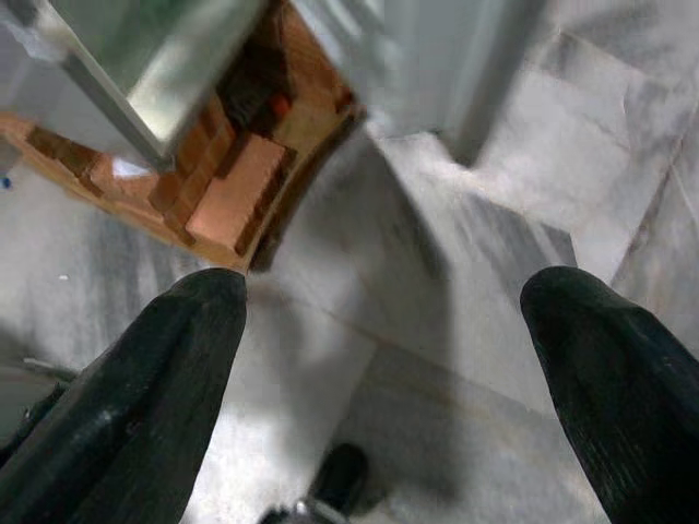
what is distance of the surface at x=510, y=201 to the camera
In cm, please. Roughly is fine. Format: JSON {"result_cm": 80}
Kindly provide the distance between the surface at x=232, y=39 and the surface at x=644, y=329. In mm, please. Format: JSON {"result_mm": 583}
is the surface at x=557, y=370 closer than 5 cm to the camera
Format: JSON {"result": false}
